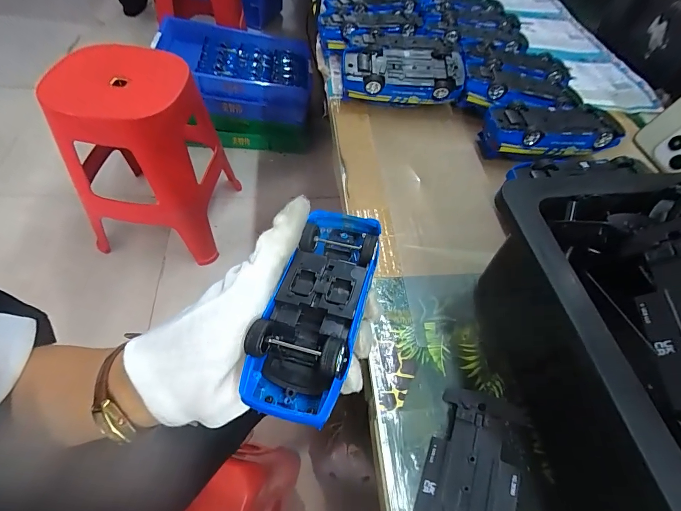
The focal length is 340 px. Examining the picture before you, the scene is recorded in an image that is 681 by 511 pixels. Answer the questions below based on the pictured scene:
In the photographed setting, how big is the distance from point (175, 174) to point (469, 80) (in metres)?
0.749

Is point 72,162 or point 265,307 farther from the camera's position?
point 72,162

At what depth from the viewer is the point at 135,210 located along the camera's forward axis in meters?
0.889

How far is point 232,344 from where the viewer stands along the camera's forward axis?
182mm

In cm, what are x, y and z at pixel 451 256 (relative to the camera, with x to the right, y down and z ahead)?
(9.4, 0.1, 28.6)

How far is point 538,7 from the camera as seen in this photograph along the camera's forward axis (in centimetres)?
64.7

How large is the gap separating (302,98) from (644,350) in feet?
4.050

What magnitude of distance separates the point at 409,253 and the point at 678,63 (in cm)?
51.1

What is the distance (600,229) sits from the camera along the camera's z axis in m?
0.186

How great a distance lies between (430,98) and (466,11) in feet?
0.682

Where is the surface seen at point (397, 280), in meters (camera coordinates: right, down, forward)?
(0.045, 0.019, 0.268)

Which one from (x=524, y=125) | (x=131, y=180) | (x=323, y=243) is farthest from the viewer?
(x=131, y=180)

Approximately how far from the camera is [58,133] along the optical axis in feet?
2.454

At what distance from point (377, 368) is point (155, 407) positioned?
13.3cm

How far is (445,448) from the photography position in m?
0.205

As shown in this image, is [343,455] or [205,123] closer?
[343,455]

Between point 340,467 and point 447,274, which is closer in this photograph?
point 447,274

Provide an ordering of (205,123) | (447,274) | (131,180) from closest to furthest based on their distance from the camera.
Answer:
1. (447,274)
2. (205,123)
3. (131,180)

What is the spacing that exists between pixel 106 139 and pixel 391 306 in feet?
2.632

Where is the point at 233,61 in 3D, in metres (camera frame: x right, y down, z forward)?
(-0.404, -0.731, 1.282)

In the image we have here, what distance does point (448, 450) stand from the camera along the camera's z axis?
8.00 inches

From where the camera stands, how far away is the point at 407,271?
0.901 feet

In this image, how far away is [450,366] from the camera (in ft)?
0.774
